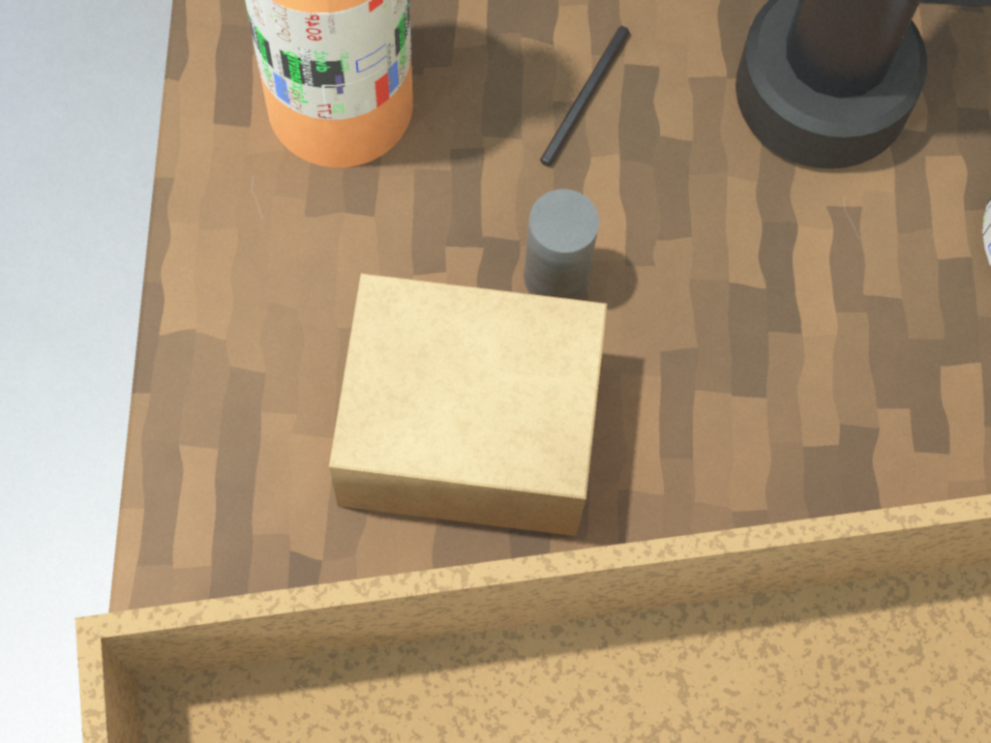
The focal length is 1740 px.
For this image, is pixel (642, 640) less than 1.5 meters away from the camera? (Y/N)
Answer: Y
Which lies at the greater depth: the cylinder near (560, 245) or pixel (130, 267)?
Answer: pixel (130, 267)
Estimate the distance from the camera to pixel (595, 490). [m] Number only.
Answer: 0.662
Is the gap between the camera and the box near (468, 404) smaller than 0.3 meters? (Y/N)
Answer: N
